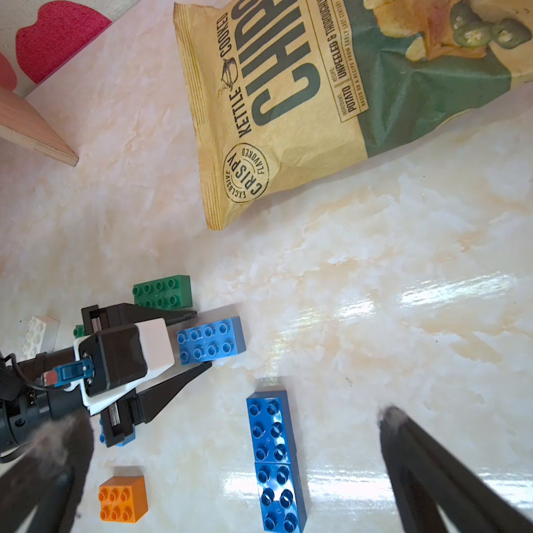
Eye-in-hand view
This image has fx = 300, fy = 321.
The picture puts the small blue brick at column 211, row 341 at a depth of 27 centimetres.
A ruler laid along the small blue brick at column 211, row 341 would read about 6 centimetres.
The estimated depth of the green brick at column 167, row 293 from the camera is 31 centimetres.
